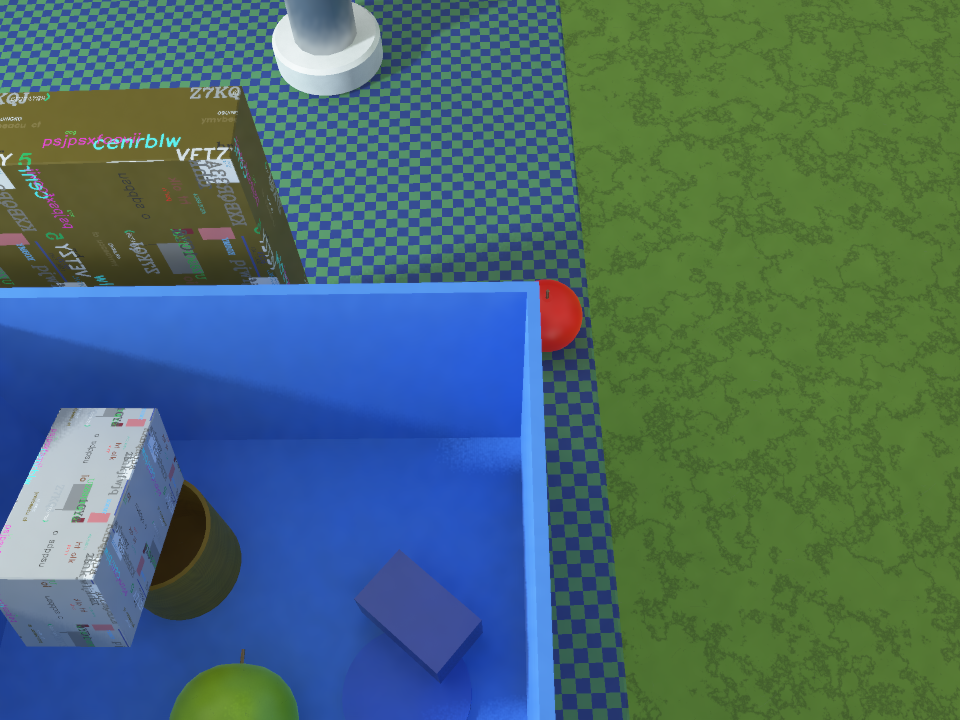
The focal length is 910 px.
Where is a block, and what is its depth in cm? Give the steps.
Position in the image: (419, 615)
Opposite edges: (375, 575), (464, 654)
Span in pixels = sqrt((464 - 375)**2 + (654 - 575)**2) = 119 px
True span ~ 8.2 cm
Depth = focal length * true span / span in pixels = 910 * 8.2 / 119 = 62.7 cm
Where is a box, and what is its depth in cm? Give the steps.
Position in the image: (89, 528)
Opposite edges: (47, 646), (123, 408)
Span in pixels = sqrt((123 - 47)**2 + (646 - 408)**2) = 250 px
True span ~ 14.8 cm
Depth = focal length * true span / span in pixels = 910 * 14.8 / 250 = 53.9 cm
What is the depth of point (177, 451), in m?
0.737
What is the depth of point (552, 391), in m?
0.759
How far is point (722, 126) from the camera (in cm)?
177.0
